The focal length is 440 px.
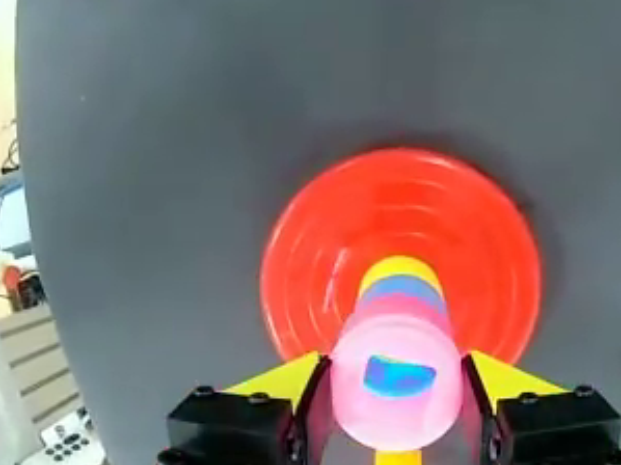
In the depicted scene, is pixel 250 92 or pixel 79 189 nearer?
pixel 250 92

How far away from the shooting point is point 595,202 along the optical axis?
24.0cm

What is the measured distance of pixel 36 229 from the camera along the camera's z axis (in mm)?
334

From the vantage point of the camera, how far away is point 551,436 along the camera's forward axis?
6.3cm

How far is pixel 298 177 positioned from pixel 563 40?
199mm

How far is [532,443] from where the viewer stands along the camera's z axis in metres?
0.06

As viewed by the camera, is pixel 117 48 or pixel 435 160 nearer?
pixel 435 160

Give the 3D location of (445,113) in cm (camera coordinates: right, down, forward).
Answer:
(8.2, -7.4, 25.6)

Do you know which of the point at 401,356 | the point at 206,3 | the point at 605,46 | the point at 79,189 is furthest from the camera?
the point at 79,189

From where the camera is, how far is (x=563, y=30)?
23.3 cm

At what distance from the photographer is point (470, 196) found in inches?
9.27

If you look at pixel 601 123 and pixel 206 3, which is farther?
pixel 206 3

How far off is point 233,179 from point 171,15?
0.14 metres

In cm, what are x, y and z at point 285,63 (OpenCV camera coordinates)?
(-2.0, -11.0, 27.4)

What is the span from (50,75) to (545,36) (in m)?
0.39

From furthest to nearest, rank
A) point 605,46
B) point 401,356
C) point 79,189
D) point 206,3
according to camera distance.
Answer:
point 79,189, point 206,3, point 605,46, point 401,356

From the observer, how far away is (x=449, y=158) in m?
0.24

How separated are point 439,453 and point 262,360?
0.14 m

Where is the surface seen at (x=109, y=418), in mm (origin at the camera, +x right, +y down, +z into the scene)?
(-186, 163, 336)

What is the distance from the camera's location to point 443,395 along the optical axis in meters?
0.10

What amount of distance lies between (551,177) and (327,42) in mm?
170

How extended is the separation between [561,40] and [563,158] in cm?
8.2

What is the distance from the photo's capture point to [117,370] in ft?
1.07
